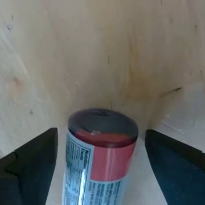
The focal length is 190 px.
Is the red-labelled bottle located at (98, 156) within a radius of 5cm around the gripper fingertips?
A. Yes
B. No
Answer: A
